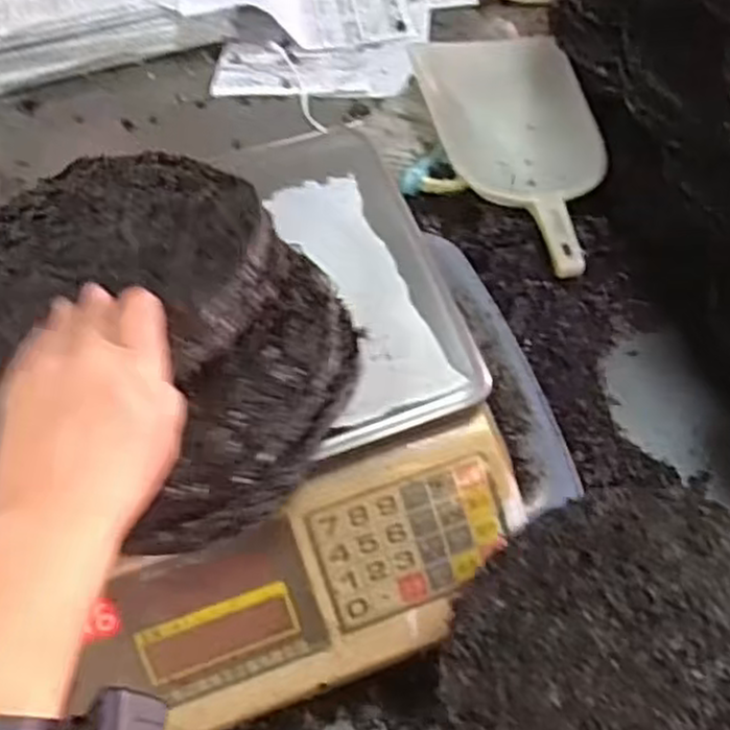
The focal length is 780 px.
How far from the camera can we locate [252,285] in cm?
39.9

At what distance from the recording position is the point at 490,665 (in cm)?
37.9

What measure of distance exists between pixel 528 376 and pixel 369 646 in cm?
23.3

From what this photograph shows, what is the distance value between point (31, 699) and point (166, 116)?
84.7 centimetres

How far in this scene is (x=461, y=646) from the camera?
388mm

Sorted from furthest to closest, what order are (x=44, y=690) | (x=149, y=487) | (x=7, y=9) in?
(x=7, y=9) → (x=149, y=487) → (x=44, y=690)

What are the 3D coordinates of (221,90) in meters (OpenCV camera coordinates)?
(-0.181, -0.350, 1.014)

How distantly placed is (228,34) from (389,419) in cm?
80.8

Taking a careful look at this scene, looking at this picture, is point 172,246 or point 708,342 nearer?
point 172,246

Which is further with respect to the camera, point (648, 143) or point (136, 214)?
point (648, 143)

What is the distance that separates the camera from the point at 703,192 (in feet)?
2.315

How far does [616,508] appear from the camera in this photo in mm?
377

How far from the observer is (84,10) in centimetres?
101.2

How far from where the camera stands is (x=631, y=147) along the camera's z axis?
0.776 meters

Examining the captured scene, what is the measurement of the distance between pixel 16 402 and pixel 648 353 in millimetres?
595

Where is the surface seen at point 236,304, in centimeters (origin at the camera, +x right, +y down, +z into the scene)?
(-6.2, -3.0, 38.8)

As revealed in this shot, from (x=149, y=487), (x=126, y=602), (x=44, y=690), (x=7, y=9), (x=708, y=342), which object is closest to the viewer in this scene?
(x=44, y=690)

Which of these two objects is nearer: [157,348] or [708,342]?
[157,348]

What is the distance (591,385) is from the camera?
72.1 cm

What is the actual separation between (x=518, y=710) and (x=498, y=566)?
69 millimetres

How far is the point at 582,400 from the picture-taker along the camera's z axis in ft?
2.280

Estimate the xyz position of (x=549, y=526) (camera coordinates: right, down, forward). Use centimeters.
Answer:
(9.5, 8.3, 38.8)

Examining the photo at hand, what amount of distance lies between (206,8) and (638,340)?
667mm
